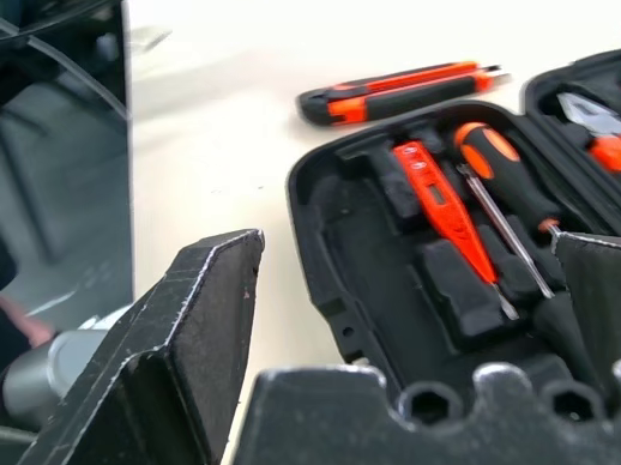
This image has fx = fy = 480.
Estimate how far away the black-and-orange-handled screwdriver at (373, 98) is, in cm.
34.5
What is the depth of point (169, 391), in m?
0.060
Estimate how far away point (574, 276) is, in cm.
9.5
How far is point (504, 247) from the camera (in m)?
0.231
